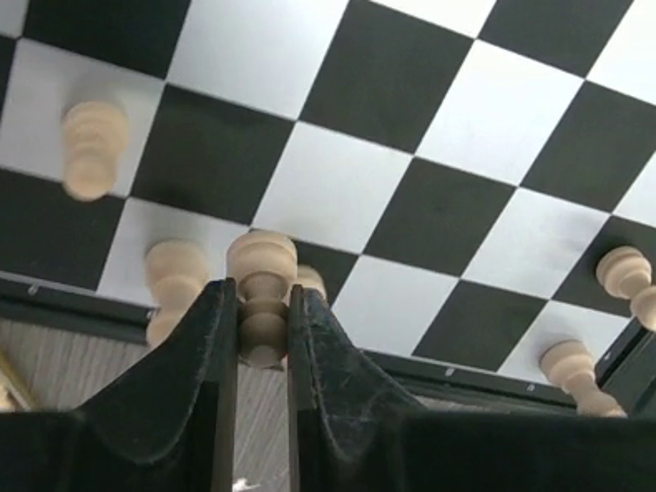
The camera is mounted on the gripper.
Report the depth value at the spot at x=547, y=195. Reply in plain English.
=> Its depth is about 0.220 m.
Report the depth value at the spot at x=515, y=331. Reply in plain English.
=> Its depth is about 0.252 m.
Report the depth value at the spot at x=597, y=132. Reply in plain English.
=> Its depth is about 0.210 m.
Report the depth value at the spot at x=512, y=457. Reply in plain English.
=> Its depth is about 0.034 m.
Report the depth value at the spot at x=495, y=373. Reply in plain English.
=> Its depth is about 0.264 m.
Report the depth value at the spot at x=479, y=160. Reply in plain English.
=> Its depth is about 0.207 m.
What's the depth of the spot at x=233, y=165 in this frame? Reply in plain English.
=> Somewhere near 0.192 m.
